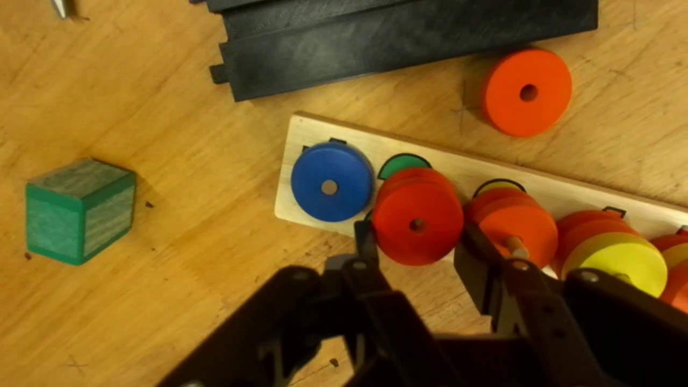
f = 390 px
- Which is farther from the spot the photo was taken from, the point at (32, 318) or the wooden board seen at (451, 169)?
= point at (32, 318)
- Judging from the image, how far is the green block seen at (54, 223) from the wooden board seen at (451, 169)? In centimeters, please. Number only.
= 18.3
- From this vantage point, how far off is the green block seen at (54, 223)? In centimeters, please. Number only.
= 17.9
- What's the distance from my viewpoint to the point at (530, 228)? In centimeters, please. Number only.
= 16.4
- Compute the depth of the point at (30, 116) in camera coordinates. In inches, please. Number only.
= 8.0
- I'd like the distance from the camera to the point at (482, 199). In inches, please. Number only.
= 6.9
